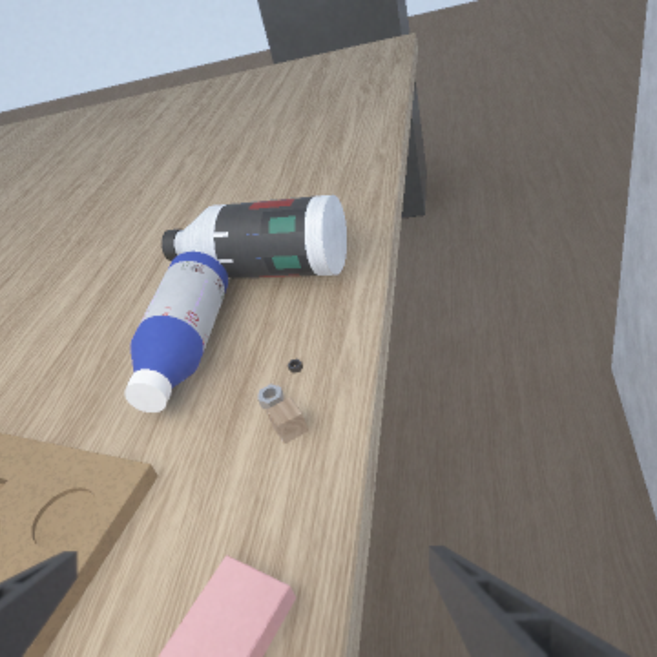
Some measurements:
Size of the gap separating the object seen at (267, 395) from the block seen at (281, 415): 1.4cm
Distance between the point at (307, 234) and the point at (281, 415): 16.5cm
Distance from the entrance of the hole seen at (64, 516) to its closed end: 0.4cm
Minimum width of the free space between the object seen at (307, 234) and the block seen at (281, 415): 13.9cm
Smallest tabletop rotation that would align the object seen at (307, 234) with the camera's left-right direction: 15 degrees
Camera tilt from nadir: 52 degrees
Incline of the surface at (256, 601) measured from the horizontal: 0 degrees
